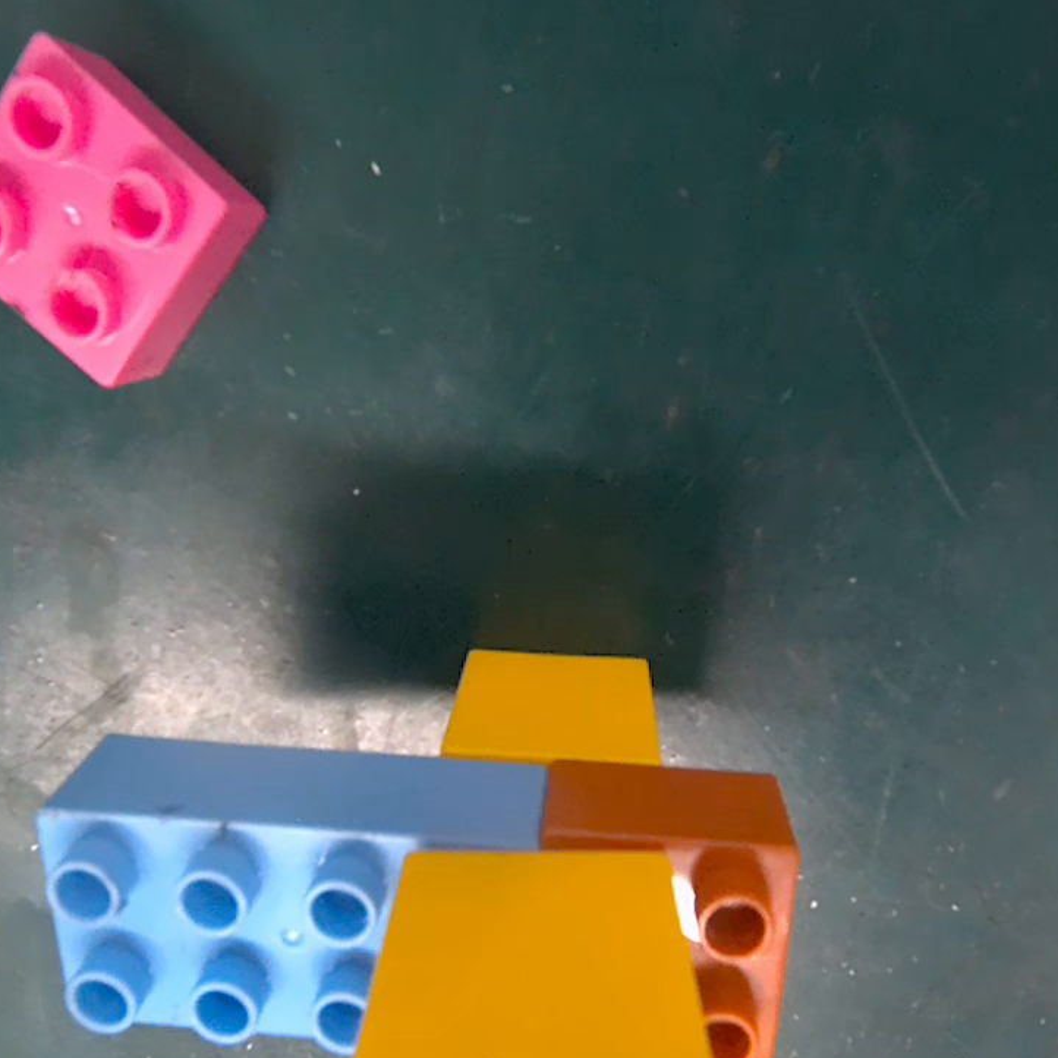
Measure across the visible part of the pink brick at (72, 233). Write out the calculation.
True size ≈ 3.4 cm
Opposite edges: (10, 305), (171, 122)
Size in the image = √((171 - 10)² + (305 - 122)²) = 244 px
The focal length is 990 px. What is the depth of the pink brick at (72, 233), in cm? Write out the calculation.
Distance = focal length · true size / size in the image = 990 · 3.4 / 244 = 13.8 cm
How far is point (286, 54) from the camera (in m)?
0.15
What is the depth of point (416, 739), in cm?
18.4
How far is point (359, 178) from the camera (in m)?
0.15
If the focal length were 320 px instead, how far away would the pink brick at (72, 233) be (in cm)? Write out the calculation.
Distance = focal length · true size / size in the image = 320 · 3.4 / 244 = 4.5 cm
